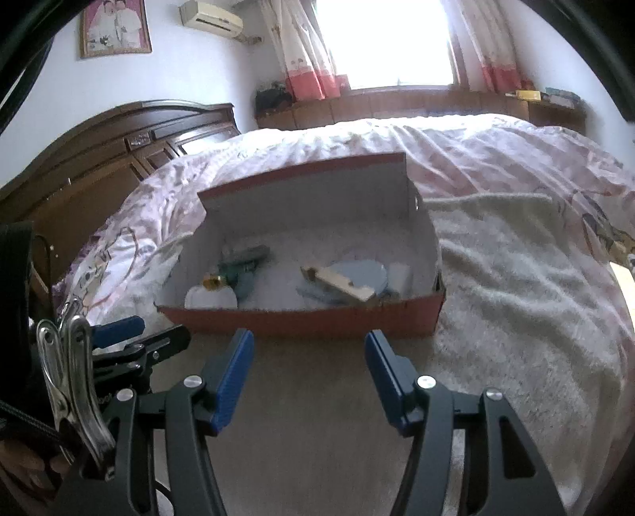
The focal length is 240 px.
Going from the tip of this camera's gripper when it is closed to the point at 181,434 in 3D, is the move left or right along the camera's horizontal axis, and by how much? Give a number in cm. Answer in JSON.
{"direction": "left", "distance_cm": 3.6}

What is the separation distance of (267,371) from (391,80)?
9.765 feet

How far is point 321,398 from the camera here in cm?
16.9

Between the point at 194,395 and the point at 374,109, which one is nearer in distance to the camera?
the point at 194,395

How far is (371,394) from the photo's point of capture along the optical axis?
161 millimetres

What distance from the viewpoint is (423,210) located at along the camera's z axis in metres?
0.210

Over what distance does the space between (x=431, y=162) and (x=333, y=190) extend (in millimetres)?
242

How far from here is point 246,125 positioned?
1.959 metres

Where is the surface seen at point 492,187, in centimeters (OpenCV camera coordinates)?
(28.0, -12.7, 27.3)

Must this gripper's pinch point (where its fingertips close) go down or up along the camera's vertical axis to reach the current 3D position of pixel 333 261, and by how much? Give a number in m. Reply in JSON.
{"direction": "up", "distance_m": 0.048}

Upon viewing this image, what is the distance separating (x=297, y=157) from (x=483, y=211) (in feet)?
1.318

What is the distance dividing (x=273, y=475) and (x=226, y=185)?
321 millimetres

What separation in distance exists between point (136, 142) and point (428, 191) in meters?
1.387

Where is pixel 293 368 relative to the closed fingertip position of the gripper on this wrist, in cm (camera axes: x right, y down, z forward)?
(-1.3, 4.5, 6.5)

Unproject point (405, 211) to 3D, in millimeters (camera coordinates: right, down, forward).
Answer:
(122, -75, 279)

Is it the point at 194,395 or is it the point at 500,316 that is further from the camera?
the point at 500,316

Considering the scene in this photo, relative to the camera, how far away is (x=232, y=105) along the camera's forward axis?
169.5cm

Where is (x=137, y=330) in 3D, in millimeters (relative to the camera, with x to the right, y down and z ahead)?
(-160, 56, 185)

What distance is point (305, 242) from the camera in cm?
30.4

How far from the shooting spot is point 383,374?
3.35 inches

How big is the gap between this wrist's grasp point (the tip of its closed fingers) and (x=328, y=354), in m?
0.075

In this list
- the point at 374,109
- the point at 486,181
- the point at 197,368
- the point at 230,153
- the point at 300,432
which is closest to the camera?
the point at 300,432

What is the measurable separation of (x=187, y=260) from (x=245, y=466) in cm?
24.9

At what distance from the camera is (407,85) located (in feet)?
5.807

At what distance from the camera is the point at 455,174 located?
1.047 feet

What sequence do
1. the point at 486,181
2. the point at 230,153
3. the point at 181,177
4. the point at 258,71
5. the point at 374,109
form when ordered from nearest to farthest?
the point at 486,181 < the point at 181,177 < the point at 230,153 < the point at 374,109 < the point at 258,71
